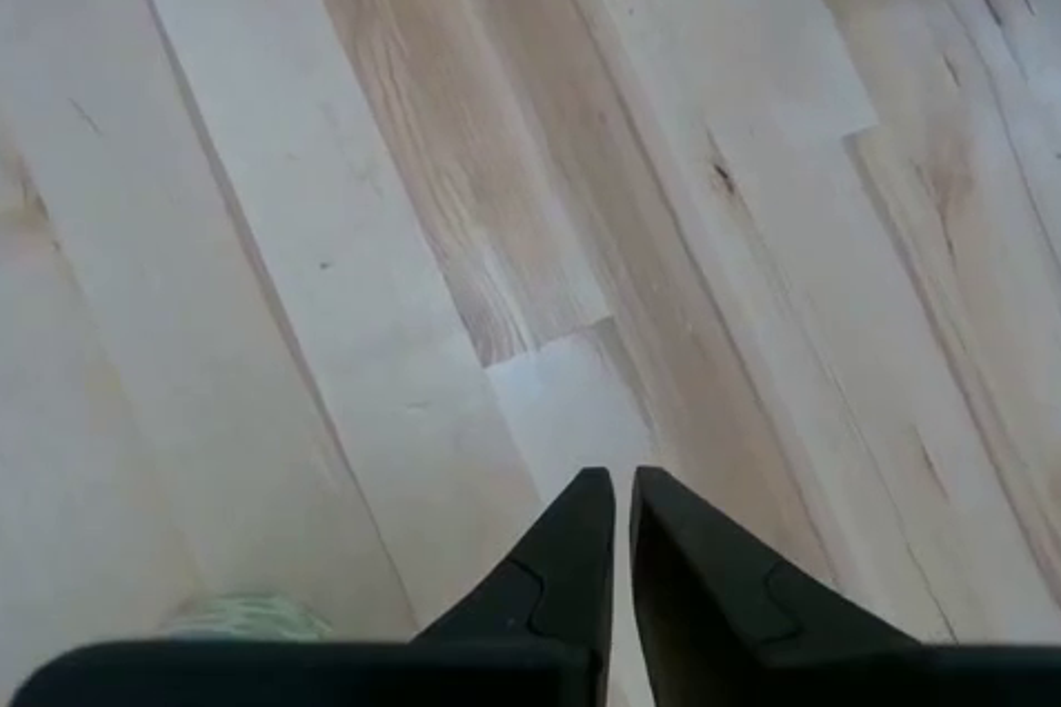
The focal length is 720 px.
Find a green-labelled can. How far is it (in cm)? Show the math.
Position in the image: (248, 619)
Opposite edges: (177, 615), (321, 618)
Span in pixels = sqrt((321 - 177)^2 + (618 - 615)^2) = 144 px
Real span: about 3.4 cm
Distance = focal length * real span / span in pixels = 720 * 3.4 / 144 = 17.0 cm
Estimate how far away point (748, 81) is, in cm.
25.2
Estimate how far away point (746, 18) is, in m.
0.26
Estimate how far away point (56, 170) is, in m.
0.18
